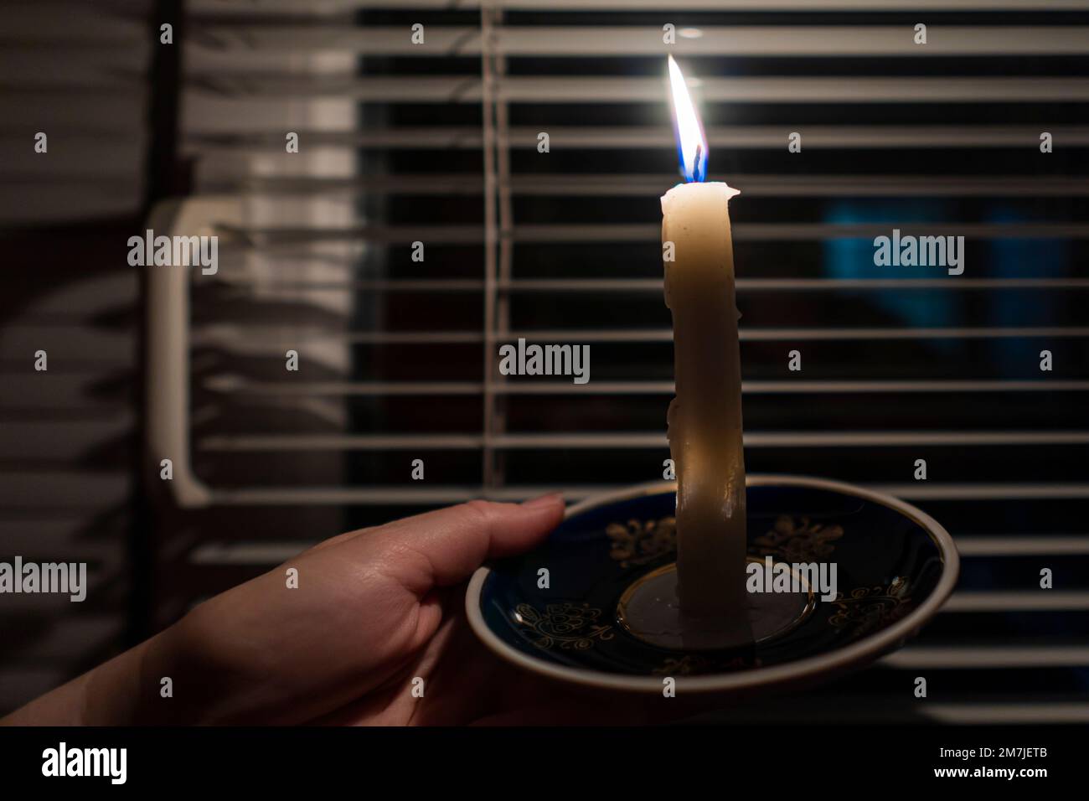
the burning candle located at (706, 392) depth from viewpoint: 20.8 cm
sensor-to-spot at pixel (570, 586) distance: 24.9 cm
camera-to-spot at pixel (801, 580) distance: 23.3 cm
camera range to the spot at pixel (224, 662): 26.5 cm
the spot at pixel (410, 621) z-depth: 29.3 cm
